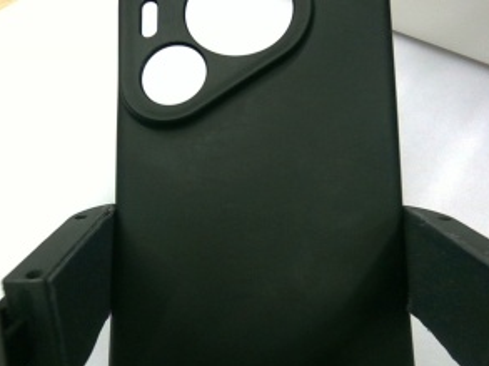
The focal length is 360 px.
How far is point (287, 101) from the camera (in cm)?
8.9
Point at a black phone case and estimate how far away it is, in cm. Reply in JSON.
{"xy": [259, 315], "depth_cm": 8.7}
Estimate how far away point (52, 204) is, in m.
0.201
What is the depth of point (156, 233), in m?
0.090
